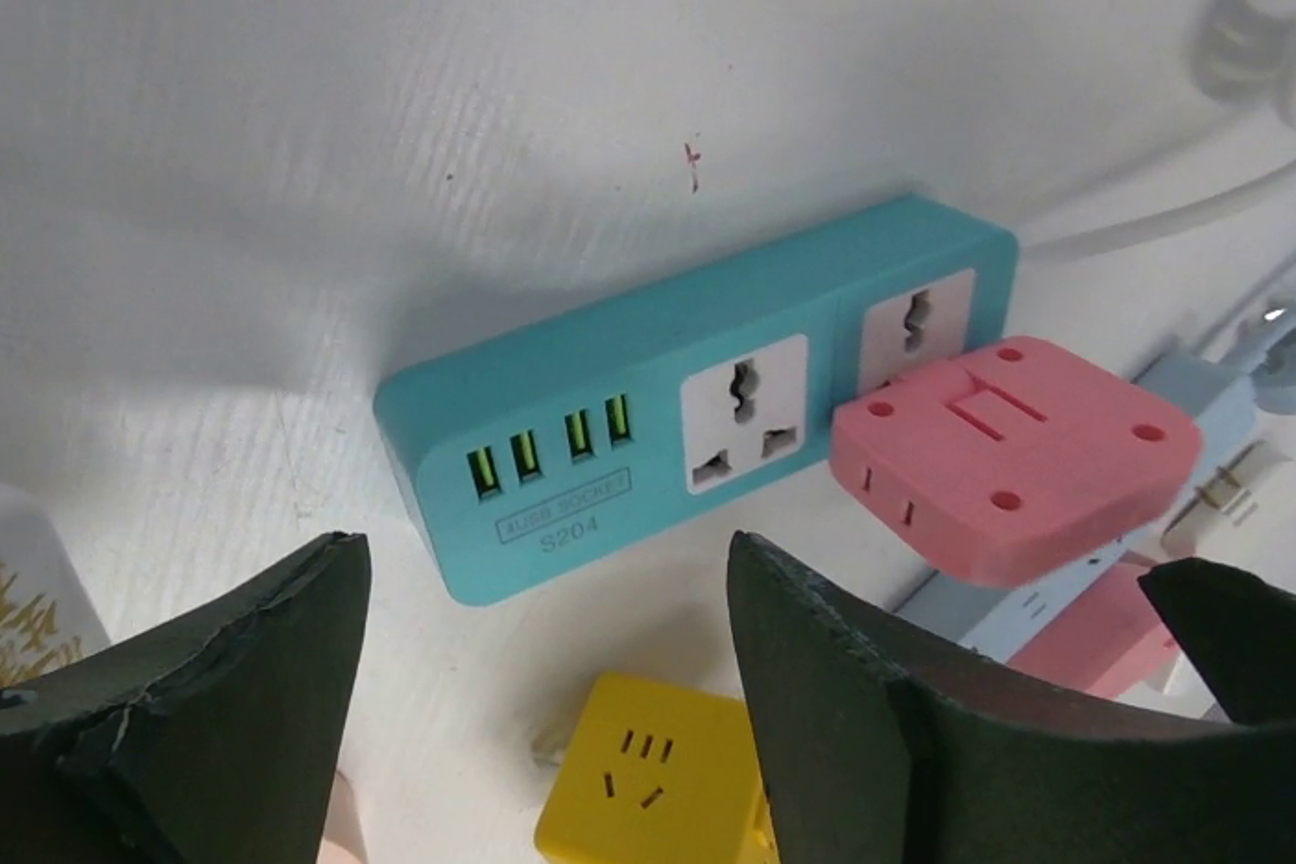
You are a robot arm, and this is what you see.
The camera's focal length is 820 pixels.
(1) I'm wondering whether the pink plug @ (1012, 456) is less wide than 50 millimeters. Answer in JSON.
Solution: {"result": false}
(2) Which object has the greater depth, the light blue power strip @ (990, 619) or the pink plug @ (1012, 456)? Answer in JSON.
Solution: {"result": "light blue power strip"}
